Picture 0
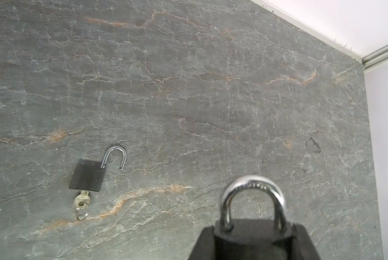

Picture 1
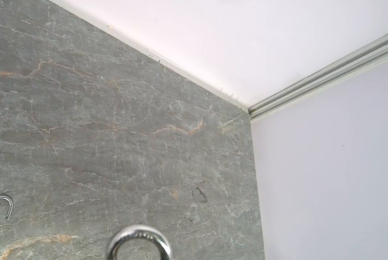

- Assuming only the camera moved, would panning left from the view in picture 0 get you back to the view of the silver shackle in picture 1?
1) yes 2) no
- 2
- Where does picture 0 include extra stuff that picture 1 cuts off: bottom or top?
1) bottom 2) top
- 1
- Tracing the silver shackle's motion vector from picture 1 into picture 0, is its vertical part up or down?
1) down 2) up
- 2
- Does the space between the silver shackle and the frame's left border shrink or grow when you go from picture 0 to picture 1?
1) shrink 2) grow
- 1
